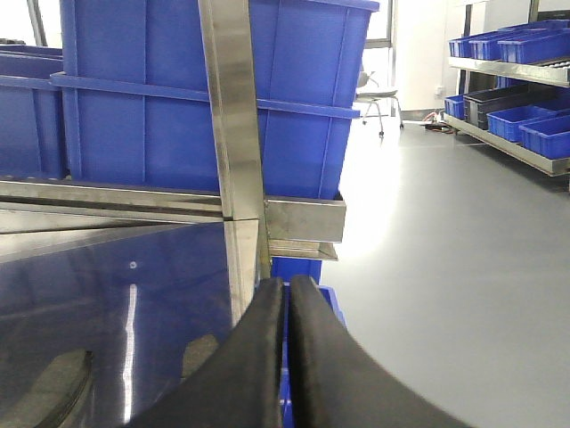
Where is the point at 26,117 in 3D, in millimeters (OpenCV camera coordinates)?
(-421, -135, 721)

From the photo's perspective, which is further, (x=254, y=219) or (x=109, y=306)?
(x=254, y=219)

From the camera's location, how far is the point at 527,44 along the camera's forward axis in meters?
2.92

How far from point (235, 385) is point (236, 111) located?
1.858ft

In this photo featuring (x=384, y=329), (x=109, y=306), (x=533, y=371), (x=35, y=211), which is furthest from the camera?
(x=384, y=329)

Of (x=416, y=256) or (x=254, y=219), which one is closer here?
(x=254, y=219)

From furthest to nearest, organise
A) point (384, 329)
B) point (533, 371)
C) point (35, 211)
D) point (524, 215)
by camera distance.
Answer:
point (524, 215)
point (384, 329)
point (533, 371)
point (35, 211)

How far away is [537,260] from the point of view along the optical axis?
2.08m

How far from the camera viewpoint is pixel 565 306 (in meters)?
1.78

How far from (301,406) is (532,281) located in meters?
2.17

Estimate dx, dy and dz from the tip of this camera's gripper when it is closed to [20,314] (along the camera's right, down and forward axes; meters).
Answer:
(-0.263, 0.084, 0.320)

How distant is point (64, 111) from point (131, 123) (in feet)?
0.34

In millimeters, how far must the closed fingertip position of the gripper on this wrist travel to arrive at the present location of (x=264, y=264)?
560

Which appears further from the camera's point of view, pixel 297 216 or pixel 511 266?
pixel 511 266

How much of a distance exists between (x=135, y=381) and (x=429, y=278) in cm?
185.8

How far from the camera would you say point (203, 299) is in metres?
0.45

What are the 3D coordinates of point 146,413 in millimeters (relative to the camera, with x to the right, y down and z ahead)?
(-19, 29, 60)

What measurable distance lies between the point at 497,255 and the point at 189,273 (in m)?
2.02

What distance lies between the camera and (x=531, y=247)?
219.9cm

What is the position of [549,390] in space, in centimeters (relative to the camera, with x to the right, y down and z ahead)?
(82.0, 58.9, 135.8)

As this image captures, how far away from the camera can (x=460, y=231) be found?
7.950 ft

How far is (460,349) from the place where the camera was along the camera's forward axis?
5.164ft

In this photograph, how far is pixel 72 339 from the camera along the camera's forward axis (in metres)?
0.40

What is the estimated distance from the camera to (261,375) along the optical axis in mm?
72

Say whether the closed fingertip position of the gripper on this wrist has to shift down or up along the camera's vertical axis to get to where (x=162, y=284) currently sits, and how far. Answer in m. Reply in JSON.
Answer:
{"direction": "down", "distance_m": 0.064}

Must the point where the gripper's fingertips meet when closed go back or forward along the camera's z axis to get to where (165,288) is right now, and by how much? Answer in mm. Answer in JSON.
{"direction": "forward", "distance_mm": 357}

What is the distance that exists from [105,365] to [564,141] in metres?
3.08
